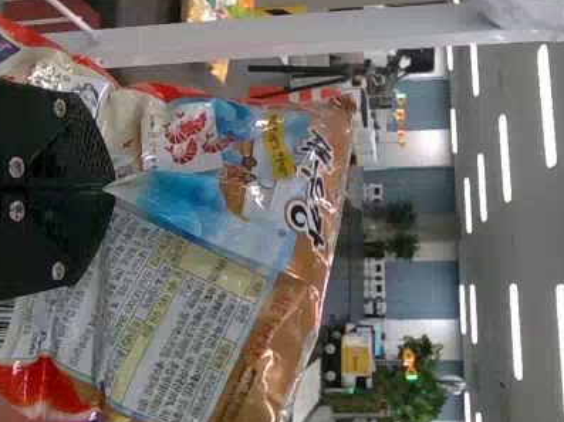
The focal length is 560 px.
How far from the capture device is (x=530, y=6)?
0.235 m

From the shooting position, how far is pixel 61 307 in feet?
0.562

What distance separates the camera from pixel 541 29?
0.243 meters

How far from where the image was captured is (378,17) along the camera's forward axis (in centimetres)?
25.7

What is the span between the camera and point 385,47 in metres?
0.265

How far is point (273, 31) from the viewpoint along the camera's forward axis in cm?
26.5

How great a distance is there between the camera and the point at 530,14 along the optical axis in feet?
0.771
